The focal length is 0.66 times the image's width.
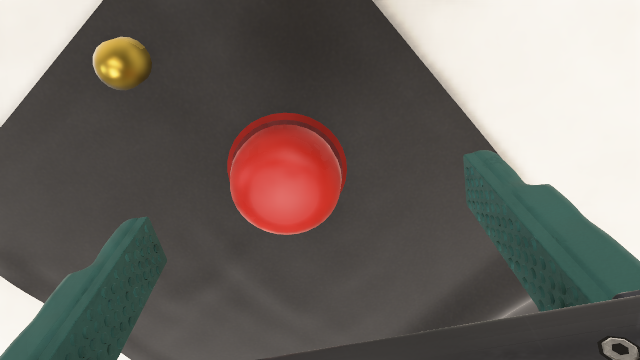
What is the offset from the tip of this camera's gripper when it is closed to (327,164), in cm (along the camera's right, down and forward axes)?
(0.7, -1.7, 1.3)

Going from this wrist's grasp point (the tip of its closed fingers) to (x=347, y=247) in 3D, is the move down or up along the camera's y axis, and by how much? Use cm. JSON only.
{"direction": "down", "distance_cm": 3.5}

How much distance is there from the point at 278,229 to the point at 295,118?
0.150 ft

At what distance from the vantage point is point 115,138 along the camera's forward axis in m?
0.255

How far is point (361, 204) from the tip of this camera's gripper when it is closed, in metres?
0.128

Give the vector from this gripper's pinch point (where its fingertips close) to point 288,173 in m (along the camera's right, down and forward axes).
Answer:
(-0.008, -0.013, 0.010)

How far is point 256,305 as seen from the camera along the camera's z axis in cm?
31.0

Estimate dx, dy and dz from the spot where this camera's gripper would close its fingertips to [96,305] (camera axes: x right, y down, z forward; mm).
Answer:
(-55, 23, -38)

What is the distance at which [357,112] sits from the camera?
251 mm

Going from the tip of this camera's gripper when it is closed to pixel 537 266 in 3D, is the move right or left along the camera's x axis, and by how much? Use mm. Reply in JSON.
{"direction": "right", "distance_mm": 55}

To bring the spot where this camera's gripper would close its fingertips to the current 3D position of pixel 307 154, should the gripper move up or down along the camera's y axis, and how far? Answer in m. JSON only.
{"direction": "up", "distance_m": 0.020}

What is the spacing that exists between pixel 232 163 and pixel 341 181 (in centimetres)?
4.7

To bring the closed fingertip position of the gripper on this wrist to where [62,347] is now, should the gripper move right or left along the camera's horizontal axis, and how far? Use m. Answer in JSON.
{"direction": "left", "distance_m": 0.055}

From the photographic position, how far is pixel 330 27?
0.230 m

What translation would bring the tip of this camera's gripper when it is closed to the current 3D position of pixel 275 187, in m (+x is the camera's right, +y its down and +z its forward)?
(-0.013, -0.008, 0.012)

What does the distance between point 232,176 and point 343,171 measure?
0.048m

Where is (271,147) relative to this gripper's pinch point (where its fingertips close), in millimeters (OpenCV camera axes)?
(-14, -23, 9)

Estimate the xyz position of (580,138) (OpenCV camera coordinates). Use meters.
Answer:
(0.161, -0.026, 0.265)

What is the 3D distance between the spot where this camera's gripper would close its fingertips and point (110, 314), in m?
0.069

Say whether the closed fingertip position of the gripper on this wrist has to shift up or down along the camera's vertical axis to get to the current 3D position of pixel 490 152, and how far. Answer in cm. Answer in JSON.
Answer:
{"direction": "up", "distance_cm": 2.0}
